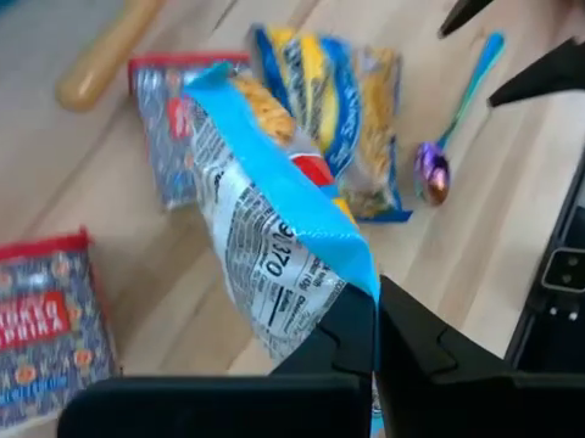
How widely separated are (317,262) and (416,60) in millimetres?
290

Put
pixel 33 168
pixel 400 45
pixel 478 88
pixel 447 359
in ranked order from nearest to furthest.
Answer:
pixel 447 359, pixel 33 168, pixel 400 45, pixel 478 88

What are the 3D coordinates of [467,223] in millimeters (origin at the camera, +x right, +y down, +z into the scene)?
(158, 4, 342)

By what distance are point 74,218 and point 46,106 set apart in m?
0.064

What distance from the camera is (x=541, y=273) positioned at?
37.2 cm

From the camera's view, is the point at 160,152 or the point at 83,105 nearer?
the point at 160,152

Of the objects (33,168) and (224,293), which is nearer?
(33,168)

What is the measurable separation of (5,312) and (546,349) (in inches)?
16.81

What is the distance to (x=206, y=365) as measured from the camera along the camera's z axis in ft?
0.853

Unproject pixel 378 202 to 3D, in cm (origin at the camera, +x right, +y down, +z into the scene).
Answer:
(6.2, -1.2, 28.1)

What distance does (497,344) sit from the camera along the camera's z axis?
350 millimetres

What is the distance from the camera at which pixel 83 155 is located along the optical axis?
0.790 ft

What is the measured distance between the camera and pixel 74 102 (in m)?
0.237

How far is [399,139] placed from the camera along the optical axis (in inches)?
12.57

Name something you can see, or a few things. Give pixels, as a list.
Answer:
- snack packet [269,243]

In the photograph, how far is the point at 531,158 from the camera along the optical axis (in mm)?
376

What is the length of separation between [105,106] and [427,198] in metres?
0.224

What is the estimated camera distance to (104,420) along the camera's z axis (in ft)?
0.121
